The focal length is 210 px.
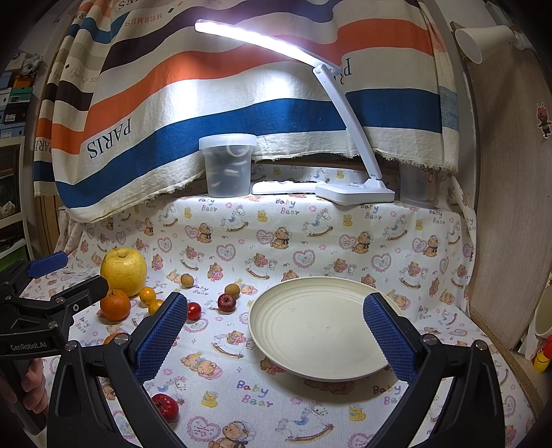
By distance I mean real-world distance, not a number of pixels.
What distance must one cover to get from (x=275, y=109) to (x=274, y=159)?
93 millimetres

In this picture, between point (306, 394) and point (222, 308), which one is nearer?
point (306, 394)

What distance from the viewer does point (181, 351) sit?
20.0 cm

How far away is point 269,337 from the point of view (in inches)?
8.81

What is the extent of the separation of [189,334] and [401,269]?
337 millimetres

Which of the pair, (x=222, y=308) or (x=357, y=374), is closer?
(x=357, y=374)

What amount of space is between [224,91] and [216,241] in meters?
0.302

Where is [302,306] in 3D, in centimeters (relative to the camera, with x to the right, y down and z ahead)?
(3.8, 10.7, 29.1)

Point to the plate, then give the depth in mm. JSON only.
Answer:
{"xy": [276, 331], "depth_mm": 238}

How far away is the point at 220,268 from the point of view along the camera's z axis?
1.205 ft

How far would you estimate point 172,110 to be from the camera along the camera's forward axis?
0.287m

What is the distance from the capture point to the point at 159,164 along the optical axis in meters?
0.308

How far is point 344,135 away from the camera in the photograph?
374 mm

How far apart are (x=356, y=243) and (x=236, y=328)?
22.3 cm

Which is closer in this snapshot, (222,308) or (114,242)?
(222,308)

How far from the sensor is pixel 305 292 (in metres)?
0.316

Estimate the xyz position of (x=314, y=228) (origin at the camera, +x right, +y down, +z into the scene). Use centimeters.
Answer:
(6.0, -0.6, 32.8)

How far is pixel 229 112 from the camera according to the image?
373 mm
